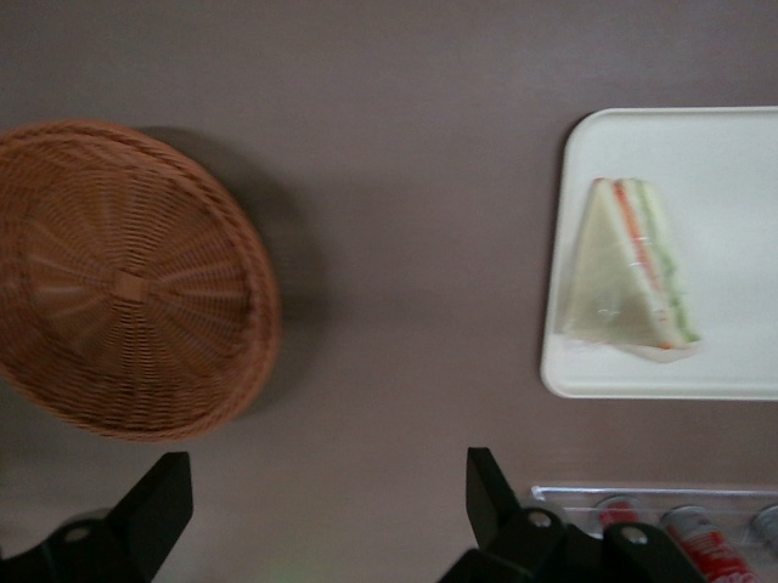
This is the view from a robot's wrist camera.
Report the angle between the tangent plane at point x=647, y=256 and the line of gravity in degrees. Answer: 79 degrees
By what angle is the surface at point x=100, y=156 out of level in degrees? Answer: 58 degrees
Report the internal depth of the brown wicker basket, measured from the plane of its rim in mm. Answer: 44 millimeters
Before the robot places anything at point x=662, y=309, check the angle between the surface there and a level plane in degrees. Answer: 34 degrees
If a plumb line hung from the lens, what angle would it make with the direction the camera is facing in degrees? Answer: 20 degrees
